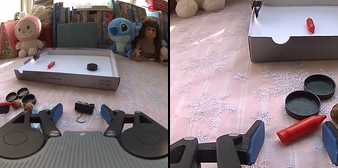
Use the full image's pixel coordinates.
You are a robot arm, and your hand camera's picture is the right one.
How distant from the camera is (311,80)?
0.214 meters

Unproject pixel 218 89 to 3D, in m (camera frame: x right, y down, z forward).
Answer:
(-0.039, 0.006, 0.221)

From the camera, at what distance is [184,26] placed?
371 millimetres

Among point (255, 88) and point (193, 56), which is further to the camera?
point (193, 56)

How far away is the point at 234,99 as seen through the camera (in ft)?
0.678

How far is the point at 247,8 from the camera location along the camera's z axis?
0.415 meters

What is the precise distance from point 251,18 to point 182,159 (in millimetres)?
239

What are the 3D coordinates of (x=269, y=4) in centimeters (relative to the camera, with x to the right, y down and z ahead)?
(2.9, -17.2, 41.8)

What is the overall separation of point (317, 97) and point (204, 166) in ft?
0.392

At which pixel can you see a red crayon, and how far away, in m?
(310, 25), 0.303 m

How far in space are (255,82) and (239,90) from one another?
0.021 meters

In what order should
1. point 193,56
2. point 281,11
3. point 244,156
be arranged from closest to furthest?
point 244,156 < point 193,56 < point 281,11

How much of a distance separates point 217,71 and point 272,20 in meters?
0.163

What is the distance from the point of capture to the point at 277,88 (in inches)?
8.40

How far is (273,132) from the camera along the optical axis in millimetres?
171

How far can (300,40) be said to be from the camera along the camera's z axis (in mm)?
229

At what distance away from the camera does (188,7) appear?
0.406m

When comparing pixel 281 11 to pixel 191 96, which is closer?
pixel 191 96
